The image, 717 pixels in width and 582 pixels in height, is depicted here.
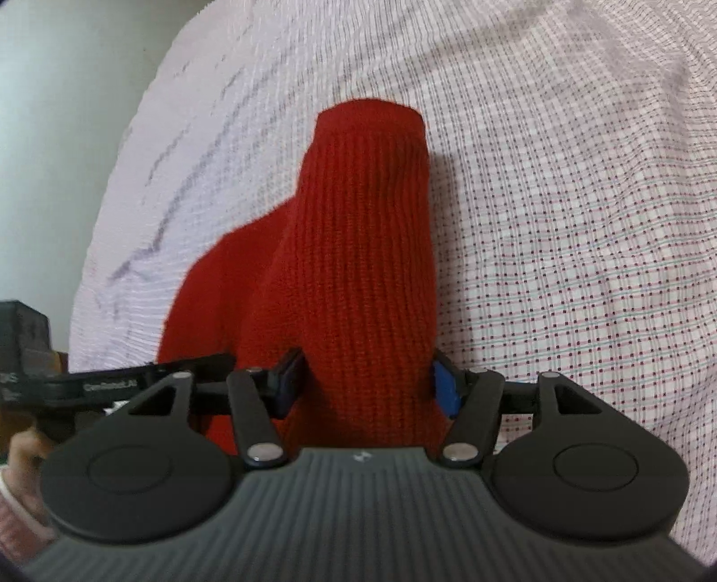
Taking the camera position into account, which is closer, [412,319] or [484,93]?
[412,319]

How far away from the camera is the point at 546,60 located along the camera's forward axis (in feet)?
0.60

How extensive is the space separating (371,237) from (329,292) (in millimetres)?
28

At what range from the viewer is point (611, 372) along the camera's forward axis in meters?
0.14

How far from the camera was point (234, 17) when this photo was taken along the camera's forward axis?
55.8 centimetres

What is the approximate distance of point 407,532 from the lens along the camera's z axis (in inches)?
1.59

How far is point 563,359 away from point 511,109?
17.3 centimetres

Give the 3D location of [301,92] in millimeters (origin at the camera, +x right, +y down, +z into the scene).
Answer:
(-74, -223, 326)

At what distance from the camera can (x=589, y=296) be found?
150mm

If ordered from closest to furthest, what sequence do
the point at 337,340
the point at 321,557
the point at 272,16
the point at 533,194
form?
the point at 321,557 → the point at 337,340 → the point at 533,194 → the point at 272,16

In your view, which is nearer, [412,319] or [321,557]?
[321,557]

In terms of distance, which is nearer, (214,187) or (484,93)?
(484,93)

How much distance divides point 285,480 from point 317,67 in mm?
404

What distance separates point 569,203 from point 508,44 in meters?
0.16

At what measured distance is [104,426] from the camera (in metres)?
0.06

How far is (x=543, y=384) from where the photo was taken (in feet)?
0.27

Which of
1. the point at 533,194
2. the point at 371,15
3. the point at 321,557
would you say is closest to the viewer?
the point at 321,557

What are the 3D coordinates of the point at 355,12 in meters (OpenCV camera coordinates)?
(-0.015, -0.355, 0.317)

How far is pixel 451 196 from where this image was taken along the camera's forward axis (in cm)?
20.3

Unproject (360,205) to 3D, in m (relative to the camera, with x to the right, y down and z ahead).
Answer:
(-0.003, -0.035, 0.135)

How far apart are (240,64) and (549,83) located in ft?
1.61

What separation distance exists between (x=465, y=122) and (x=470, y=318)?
0.14 metres

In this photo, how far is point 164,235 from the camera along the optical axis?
16.49 inches
